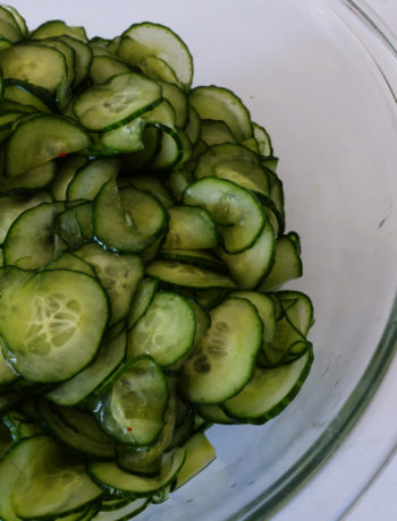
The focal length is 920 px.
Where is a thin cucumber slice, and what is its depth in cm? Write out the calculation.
Pixel: (224, 353)
Edge pixels: (199, 403), (250, 302)
Apparent span = √((250 − 199)² + (403 − 302)²) = 113 px
Physical span ≈ 4.0 cm
Distance from the camera = focal length × physical span / apparent span = 920 × 4.0 / 113 = 32.6 cm
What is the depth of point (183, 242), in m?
0.346
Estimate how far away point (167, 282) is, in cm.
32.6
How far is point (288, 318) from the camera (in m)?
0.351
